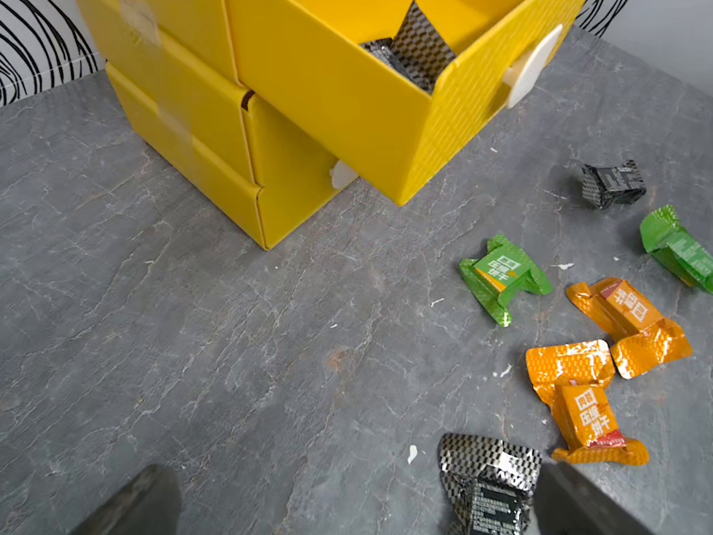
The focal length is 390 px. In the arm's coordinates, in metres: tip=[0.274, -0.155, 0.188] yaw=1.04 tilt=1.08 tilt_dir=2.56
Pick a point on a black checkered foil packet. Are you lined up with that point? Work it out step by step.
Black checkered foil packet: at (488, 500)
Going straight down, the gripper lands at: (328, 521)
Offset right in the image ≈ 0.100 m
Offset up in the image ≈ 0.009 m
Image right, in the arm's axes = (cos(yaw), sin(yaw)) = (cos(1.04), sin(1.04)) = (0.506, 0.862)
Image up, in the arm's axes = (-sin(yaw), cos(yaw)) = (-0.862, 0.506)
Move = offset right * image right + offset up * image up = 0.100 * (0.506, 0.862) + 0.009 * (-0.862, 0.506) = (0.043, 0.091) m
New position = tip + move = (0.274, -0.155) + (0.043, 0.091) = (0.317, -0.064) m
Length of the move = sqrt(0.043^2 + 0.091^2) = 0.101 m
Lined up (within 0.02 m)? 0.101 >= 0.02, so no
